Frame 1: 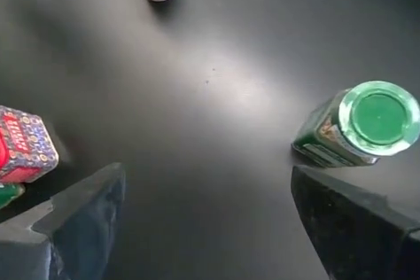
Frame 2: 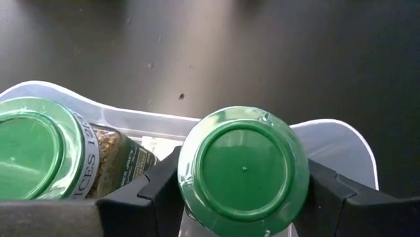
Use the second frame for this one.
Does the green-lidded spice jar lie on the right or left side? left
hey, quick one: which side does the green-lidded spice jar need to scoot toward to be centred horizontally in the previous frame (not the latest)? left
